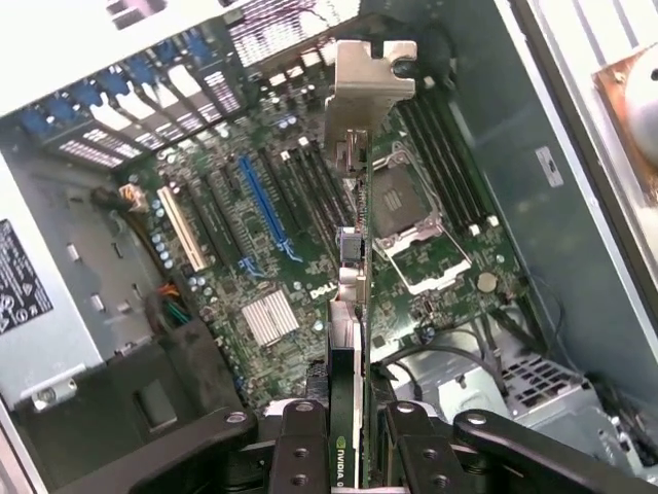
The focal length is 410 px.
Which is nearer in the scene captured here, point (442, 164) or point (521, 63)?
point (521, 63)

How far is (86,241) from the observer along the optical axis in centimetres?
30.1

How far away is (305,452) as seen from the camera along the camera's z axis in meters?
0.082

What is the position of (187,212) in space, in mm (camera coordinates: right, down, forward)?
(-138, -38, 397)

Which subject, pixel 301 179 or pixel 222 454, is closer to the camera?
pixel 222 454

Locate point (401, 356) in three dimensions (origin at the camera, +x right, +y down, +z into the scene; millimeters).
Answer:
(73, 104, 402)

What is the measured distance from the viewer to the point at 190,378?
303mm

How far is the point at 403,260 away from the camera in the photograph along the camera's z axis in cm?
40.4

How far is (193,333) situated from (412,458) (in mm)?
296

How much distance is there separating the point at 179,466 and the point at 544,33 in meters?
0.302

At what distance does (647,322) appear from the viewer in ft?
0.856

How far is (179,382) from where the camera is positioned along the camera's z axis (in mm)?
287

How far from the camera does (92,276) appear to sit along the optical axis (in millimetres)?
288

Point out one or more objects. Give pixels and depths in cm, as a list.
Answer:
- motherboard (267, 298): 39.4 cm
- gpu (350, 340): 13.8 cm

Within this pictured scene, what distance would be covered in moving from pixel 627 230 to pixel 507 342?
204 millimetres

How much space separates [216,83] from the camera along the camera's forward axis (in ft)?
1.051

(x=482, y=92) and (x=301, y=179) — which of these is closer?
(x=482, y=92)

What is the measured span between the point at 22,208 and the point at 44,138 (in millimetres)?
65
